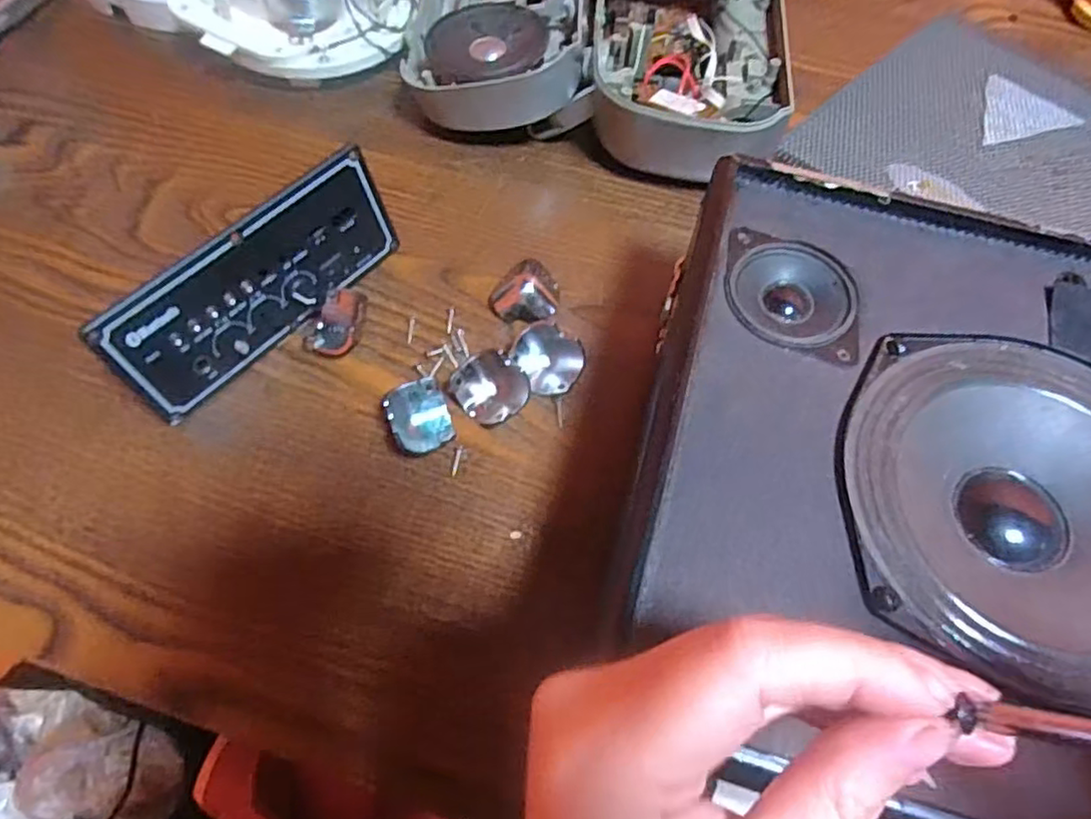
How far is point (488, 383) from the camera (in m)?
0.310
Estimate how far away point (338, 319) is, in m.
0.330
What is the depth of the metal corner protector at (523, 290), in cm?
35.3
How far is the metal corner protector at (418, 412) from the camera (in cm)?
31.2
